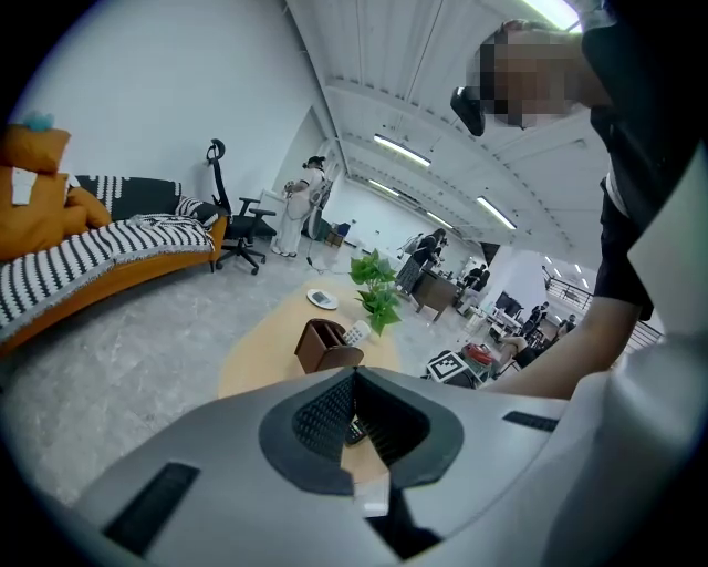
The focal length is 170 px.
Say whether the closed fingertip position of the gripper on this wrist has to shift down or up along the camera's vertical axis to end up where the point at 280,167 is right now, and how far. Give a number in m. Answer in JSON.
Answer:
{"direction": "up", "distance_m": 1.995}

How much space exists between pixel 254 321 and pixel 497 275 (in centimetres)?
557.3

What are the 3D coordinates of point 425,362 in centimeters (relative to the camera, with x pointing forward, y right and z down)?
(151.3, 73.9, 77.1)

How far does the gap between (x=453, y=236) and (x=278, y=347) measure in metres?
5.596

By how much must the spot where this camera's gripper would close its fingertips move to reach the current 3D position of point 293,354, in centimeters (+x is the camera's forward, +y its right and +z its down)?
(31.1, -16.4, 13.4)

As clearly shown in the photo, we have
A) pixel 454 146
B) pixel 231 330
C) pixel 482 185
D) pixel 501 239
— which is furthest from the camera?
pixel 501 239

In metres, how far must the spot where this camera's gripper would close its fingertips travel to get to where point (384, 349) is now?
0.575

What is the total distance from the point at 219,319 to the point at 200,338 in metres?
0.196

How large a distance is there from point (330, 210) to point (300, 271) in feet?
11.018

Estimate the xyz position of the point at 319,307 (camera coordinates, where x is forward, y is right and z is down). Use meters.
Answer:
(0.699, -0.138, 0.091)

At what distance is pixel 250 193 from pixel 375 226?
3607 millimetres

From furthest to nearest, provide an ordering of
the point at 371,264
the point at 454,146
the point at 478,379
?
the point at 454,146, the point at 371,264, the point at 478,379

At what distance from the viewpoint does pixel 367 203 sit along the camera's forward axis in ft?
15.300

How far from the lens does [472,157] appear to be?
205.3cm

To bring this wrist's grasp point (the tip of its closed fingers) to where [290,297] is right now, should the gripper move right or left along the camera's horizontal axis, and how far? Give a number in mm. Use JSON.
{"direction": "left", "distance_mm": 260}

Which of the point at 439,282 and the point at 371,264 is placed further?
the point at 439,282

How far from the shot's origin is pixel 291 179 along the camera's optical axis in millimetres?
2860

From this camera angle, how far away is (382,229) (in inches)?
189.29

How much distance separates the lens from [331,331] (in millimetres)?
410

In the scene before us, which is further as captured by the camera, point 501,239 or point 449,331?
point 501,239

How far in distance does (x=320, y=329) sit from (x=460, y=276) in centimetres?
571.2

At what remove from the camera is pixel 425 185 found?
394.0 cm

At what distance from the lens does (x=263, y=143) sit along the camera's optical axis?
5.250 feet

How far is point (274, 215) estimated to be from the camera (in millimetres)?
1365

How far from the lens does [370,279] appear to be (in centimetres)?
66.4

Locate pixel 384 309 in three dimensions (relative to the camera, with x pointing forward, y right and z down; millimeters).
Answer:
(620, 124, 90)

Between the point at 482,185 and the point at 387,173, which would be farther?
the point at 387,173
